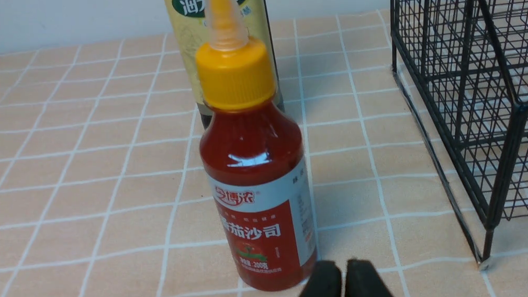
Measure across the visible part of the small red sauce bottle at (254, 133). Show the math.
Physical size ≈ 4.4 cm
Endpoints: (200, 150), (293, 121)
Size in pixels = √((293 − 200)² + (150 − 121)²) = 97 px
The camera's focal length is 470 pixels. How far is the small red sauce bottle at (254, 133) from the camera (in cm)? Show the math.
Depth = focal length × physical size ÷ size in pixels = 470 × 4.4 ÷ 97 = 21.3 cm
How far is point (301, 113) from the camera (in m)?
0.406
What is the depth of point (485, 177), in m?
0.318
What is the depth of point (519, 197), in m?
0.321
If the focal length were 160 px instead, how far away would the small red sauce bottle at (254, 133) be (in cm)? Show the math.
Depth = focal length × physical size ÷ size in pixels = 160 × 4.4 ÷ 97 = 7.3 cm
